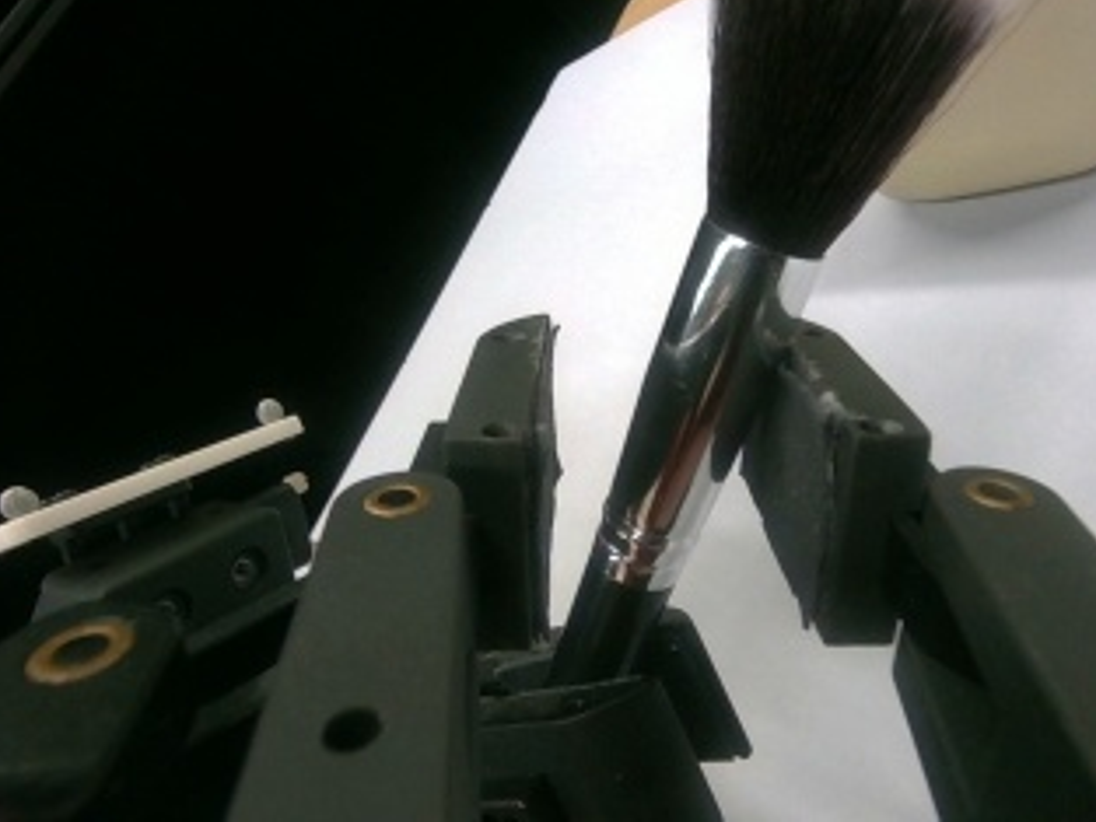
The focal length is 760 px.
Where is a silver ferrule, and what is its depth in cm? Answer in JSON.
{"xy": [744, 285], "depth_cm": 8.4}
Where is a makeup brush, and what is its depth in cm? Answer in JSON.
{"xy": [842, 57], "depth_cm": 6.7}
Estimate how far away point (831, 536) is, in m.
0.080
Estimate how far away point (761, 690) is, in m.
0.197
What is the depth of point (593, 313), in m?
0.356
